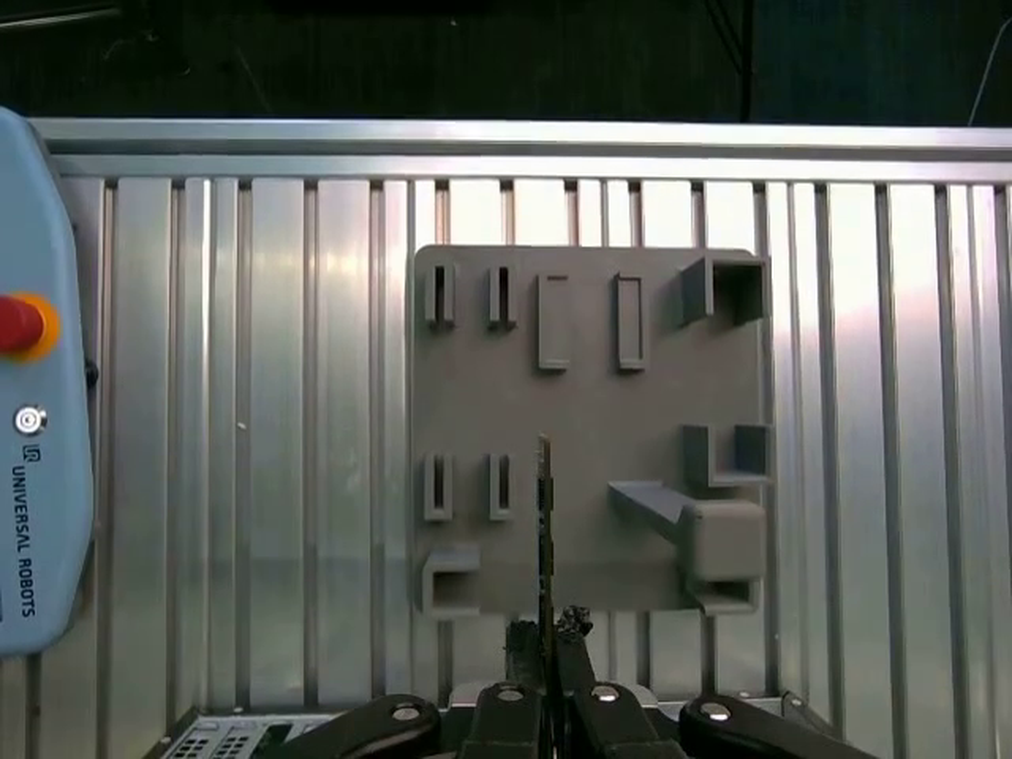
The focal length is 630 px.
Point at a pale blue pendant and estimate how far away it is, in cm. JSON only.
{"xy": [32, 396], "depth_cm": 32.9}
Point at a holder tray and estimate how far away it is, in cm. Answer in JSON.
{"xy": [585, 299], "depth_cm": 37.5}
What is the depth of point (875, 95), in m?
1.270
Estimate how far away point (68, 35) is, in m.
1.188
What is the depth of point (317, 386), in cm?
37.2
